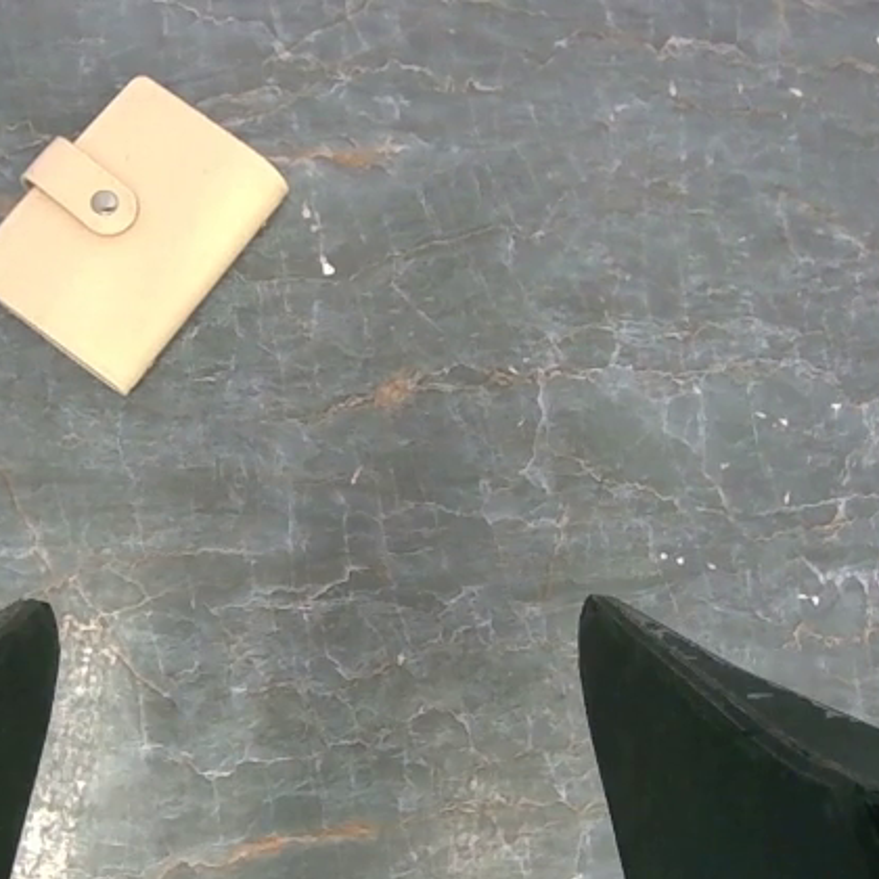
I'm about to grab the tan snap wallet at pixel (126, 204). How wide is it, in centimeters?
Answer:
8 cm
